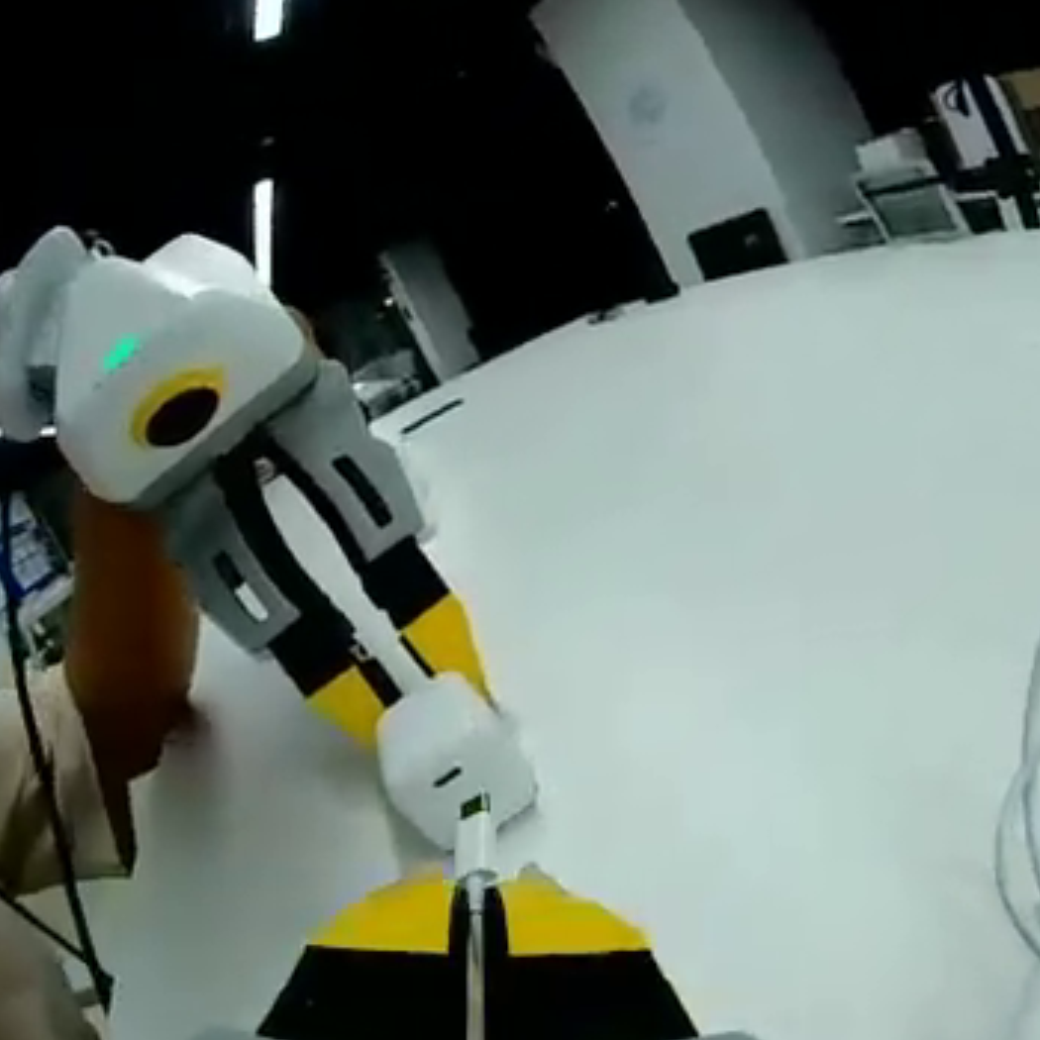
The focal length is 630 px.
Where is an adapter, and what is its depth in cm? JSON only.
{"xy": [456, 759], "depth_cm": 15.8}
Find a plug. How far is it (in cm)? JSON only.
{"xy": [476, 851], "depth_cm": 13.2}
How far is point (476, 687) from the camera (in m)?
0.196
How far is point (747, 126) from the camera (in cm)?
193.6
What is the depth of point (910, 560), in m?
0.183
